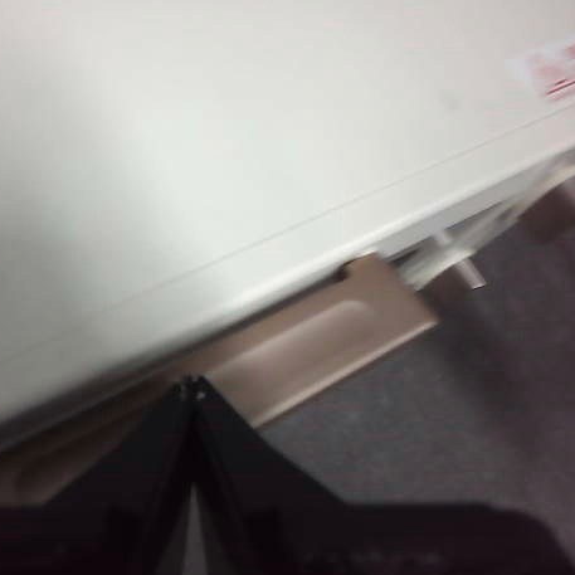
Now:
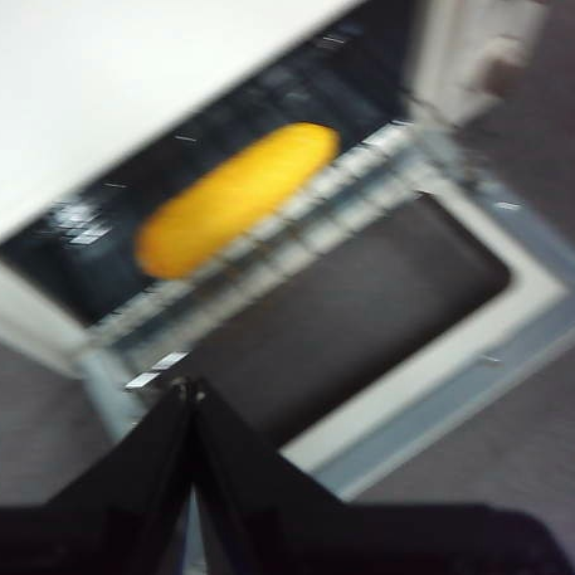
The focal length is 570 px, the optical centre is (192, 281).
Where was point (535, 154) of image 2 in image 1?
[438, 347]
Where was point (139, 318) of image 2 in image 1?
out of view
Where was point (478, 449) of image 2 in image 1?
out of view
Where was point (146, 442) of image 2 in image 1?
on the gripper
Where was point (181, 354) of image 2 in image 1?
out of view
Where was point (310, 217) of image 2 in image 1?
hidden
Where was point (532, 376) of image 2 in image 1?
out of view
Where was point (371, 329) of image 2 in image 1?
hidden
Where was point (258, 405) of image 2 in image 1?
out of view
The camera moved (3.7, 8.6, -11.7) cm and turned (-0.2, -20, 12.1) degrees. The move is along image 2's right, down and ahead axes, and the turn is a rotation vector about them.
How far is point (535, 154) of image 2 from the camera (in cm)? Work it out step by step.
Same point in image 1: (438, 347)
Lens distortion: small
With the camera's turn undone = (438, 347) rotated by (0.2, 20, -12.1) degrees = (740, 270)
Disparity in x = 740 - 535 = 205 px
Pixels from centre = 740 - 192 = 548 px
Depth = (focal length * move right - pixels from centre * move ahead) / disparity = (570 * 3.7 - 548 * (-11.7)) / 205 = (2109 - (-6411.6)) / 205 = 8520.6 / 205 = 41.6 cm
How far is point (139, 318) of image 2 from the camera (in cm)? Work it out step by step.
Same point in image 1: out of view, so can't triangulate
Depth by eye: about 37.9 cm
